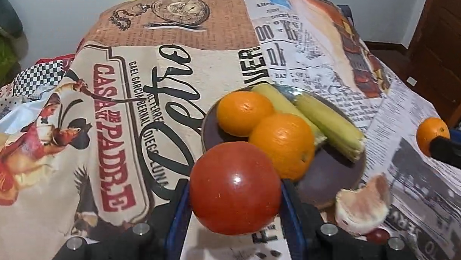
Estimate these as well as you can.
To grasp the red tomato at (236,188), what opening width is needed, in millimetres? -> It's about 43 millimetres across.
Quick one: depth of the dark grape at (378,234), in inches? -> Approximately 7.2 inches.
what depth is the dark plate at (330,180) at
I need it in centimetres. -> About 23.0 centimetres from the camera.
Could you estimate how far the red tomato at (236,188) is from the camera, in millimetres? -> Roughly 96 millimetres.
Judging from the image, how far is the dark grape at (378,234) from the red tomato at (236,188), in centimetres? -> About 18.5 centimetres apart.
